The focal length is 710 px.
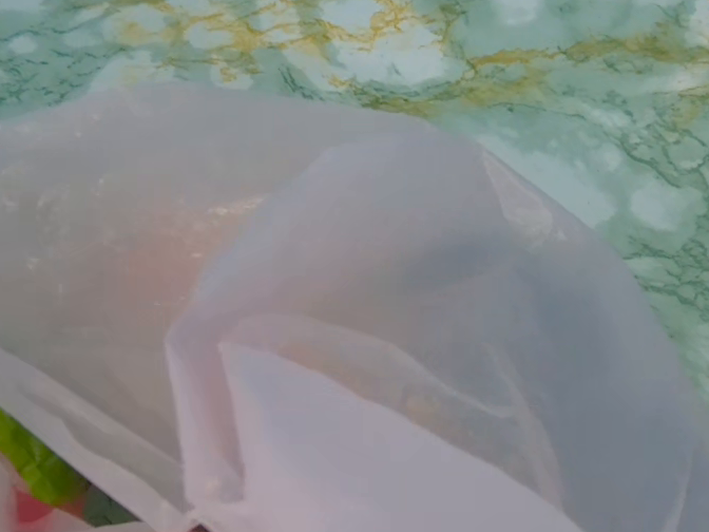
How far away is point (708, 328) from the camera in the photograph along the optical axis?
0.906ft

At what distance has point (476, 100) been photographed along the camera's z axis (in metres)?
0.36

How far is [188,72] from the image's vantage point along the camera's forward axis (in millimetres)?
426

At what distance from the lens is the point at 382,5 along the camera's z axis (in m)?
0.40

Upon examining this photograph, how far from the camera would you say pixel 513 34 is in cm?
37.0

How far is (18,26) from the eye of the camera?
18.98 inches

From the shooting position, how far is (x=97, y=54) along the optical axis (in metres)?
0.45

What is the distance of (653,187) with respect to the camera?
0.31 meters

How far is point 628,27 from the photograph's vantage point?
350mm
